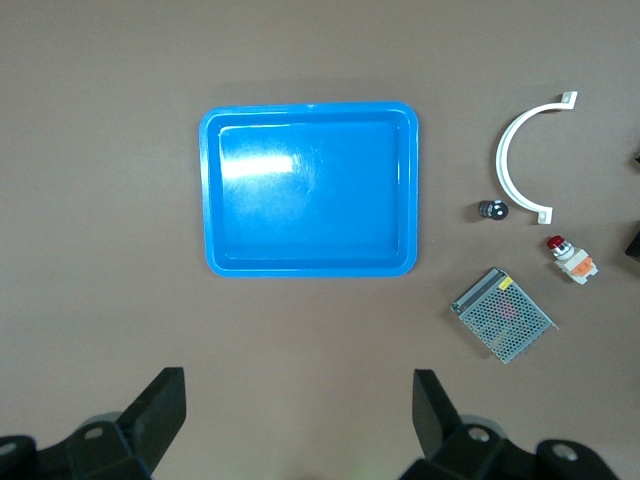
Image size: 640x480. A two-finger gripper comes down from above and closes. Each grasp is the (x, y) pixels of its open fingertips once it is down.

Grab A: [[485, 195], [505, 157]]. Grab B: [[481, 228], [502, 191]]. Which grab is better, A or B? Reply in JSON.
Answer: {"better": "B", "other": "finger_hits_object"}

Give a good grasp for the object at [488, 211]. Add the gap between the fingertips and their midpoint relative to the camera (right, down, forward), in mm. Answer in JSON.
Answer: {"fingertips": [[487, 225], [493, 194]], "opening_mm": 48, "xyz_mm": [258, -53, 597]}

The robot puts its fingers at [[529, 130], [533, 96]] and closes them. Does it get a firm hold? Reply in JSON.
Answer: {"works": true}

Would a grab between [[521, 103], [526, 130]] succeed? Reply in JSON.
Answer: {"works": true}

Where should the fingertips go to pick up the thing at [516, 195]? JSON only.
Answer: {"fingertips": [[488, 150], [508, 153]]}

